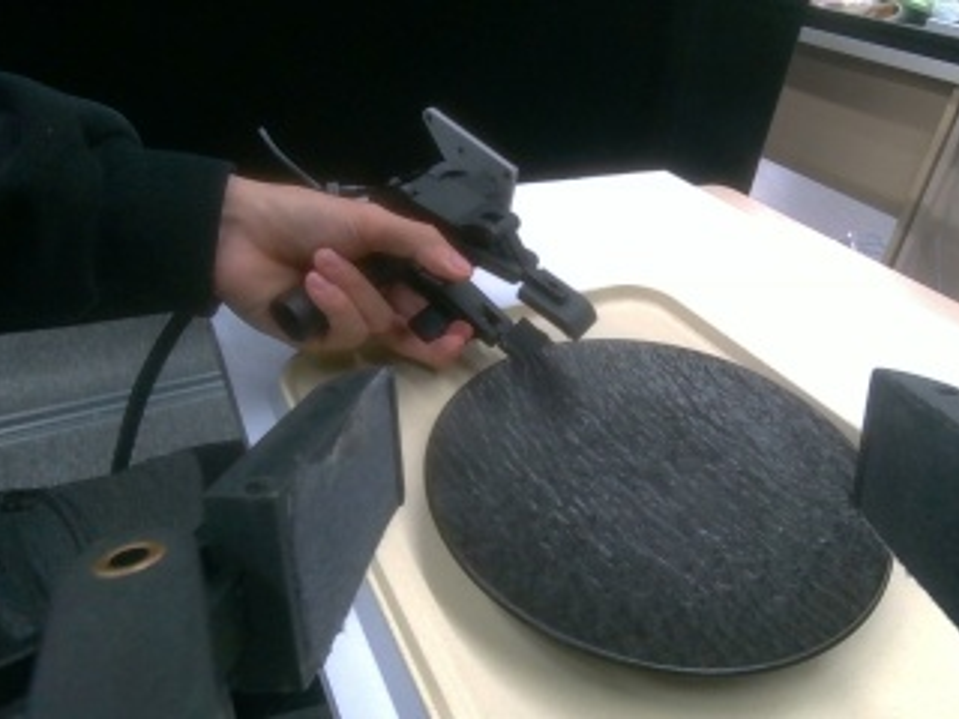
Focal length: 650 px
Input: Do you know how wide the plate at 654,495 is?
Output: 20.0 centimetres.
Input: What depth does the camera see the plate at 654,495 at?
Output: 29.2 centimetres.
